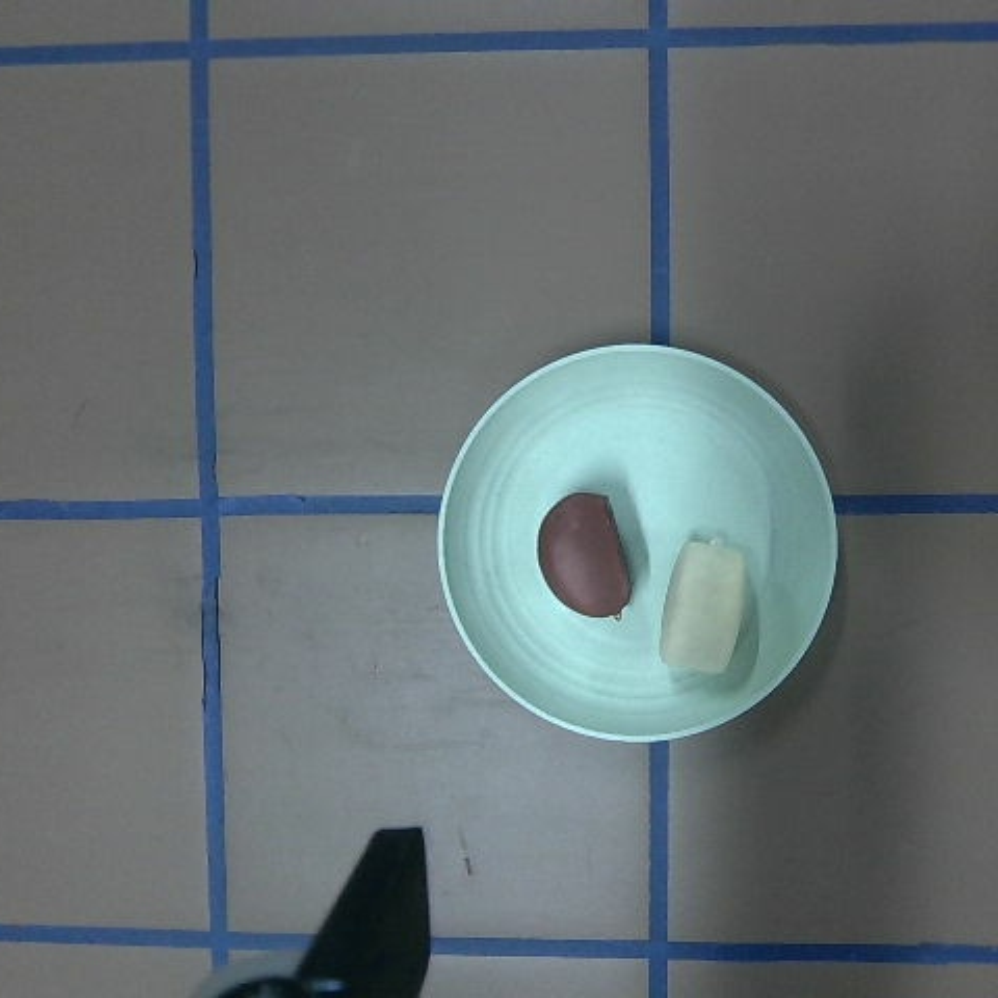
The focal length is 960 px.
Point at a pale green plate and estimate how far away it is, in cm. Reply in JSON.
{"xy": [655, 427], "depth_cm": 50.0}
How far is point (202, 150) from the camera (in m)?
0.507
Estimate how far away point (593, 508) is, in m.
0.470
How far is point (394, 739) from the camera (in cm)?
51.7
